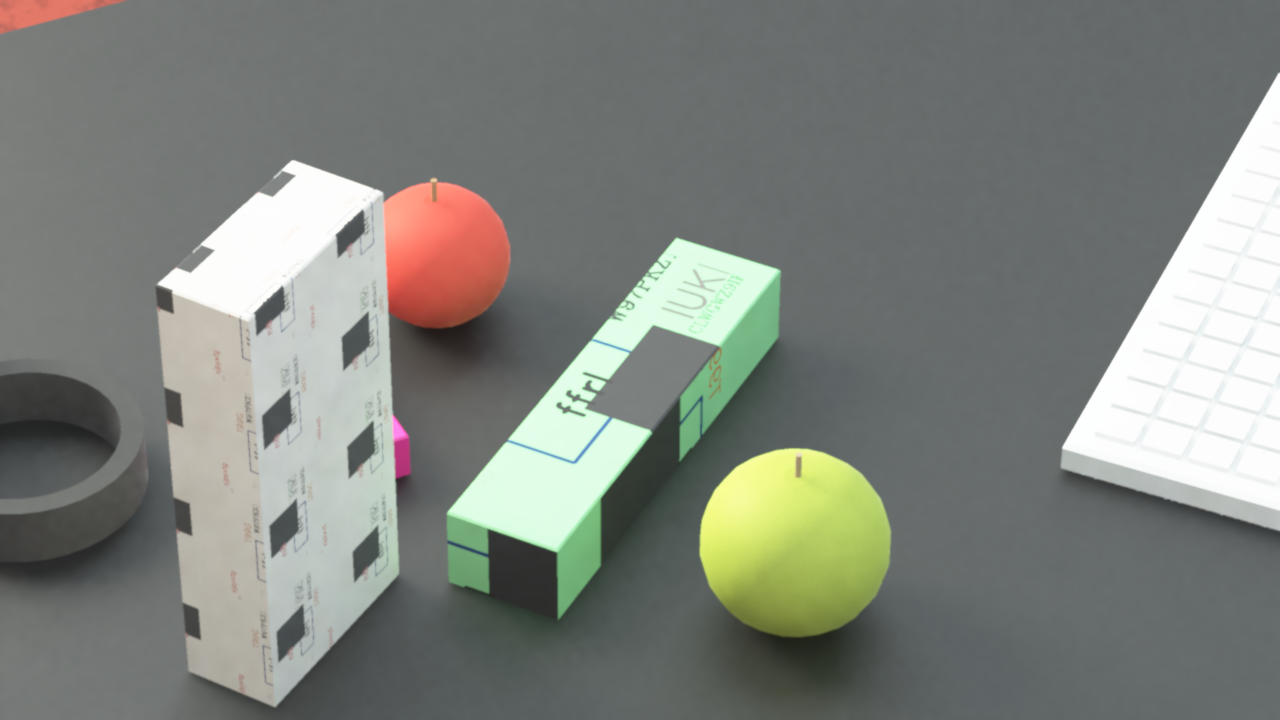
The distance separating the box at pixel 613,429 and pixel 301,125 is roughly 0.9 feet.
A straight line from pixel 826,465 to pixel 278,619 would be 0.7 feet long.
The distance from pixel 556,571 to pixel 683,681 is 0.2 feet.
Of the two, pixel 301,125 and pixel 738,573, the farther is pixel 301,125.
